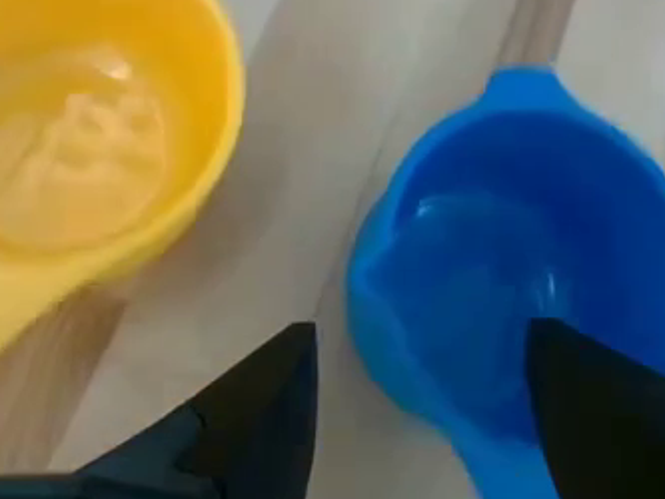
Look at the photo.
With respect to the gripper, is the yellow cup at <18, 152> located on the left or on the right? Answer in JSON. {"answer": "left"}
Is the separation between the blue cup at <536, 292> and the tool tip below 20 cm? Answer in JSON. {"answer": true}
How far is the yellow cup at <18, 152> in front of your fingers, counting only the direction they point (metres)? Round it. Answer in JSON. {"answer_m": 0.05}
